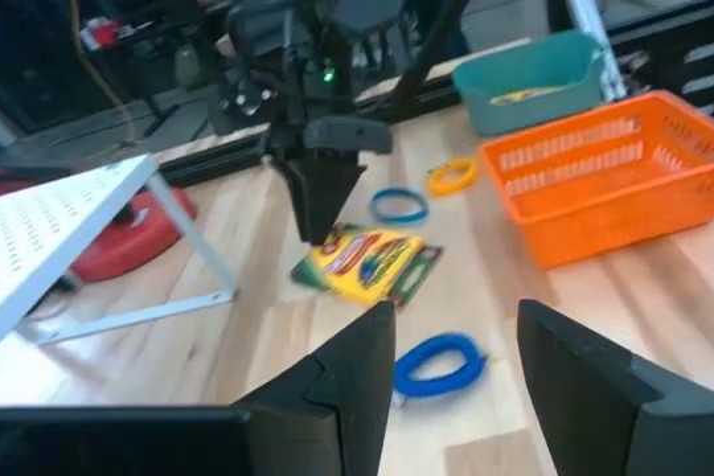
Prompt: How far in the gripper's pointing direction does the orange basket at pixel (618,176) lie beyond the fingertips?
Response: 262 millimeters

Prompt: How much lateral travel brings the tool tip in line with the orange basket at pixel (618,176)?
Response: right by 155 millimeters

